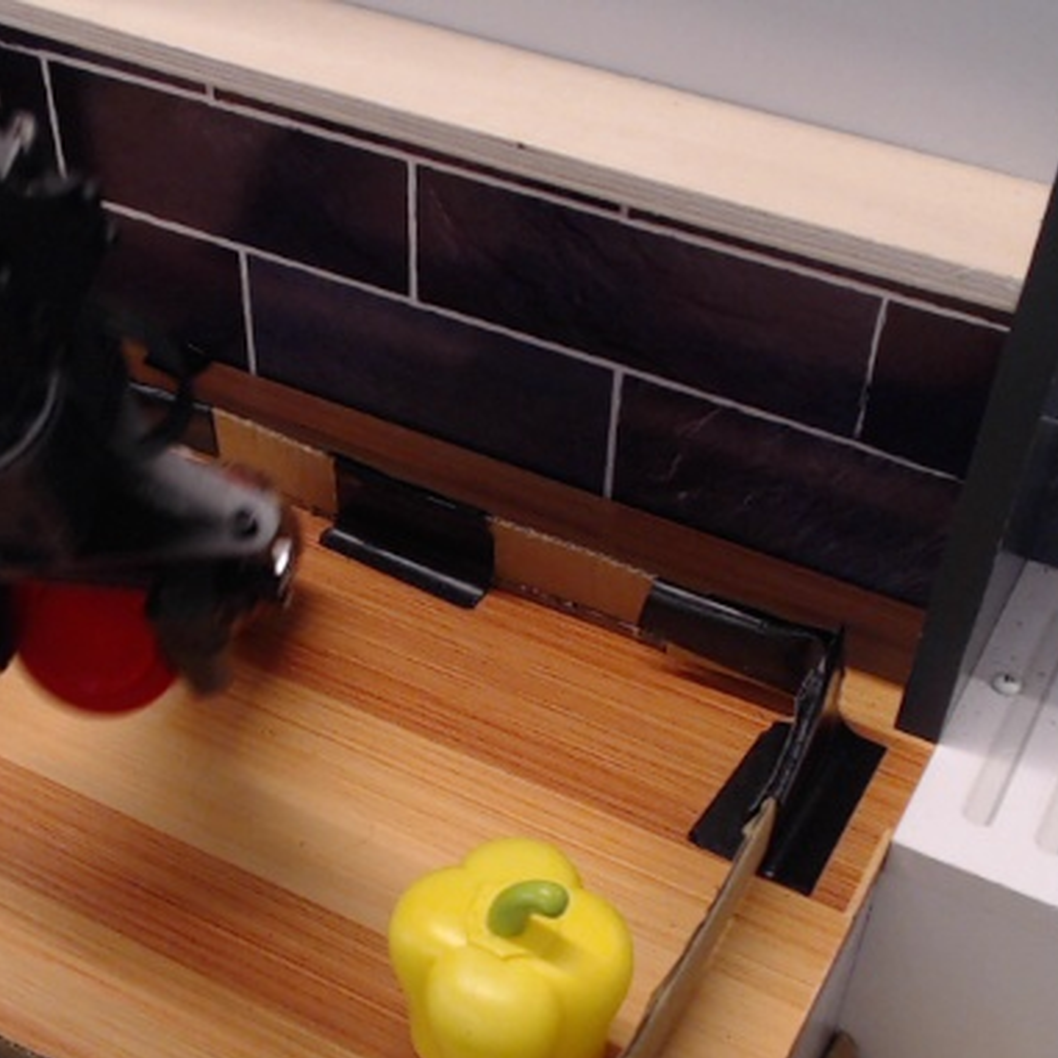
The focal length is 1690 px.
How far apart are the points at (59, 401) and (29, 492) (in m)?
0.021
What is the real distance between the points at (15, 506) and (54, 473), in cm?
1.0
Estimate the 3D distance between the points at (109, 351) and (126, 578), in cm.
4.9
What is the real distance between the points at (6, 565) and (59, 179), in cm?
8.5
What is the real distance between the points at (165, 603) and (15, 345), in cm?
8.5
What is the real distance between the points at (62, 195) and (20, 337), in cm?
2.4
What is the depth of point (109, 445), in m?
0.340
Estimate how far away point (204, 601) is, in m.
0.342
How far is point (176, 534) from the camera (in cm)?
33.2
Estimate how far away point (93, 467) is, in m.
0.332
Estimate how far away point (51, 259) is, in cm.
27.3
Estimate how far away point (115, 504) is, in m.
0.336
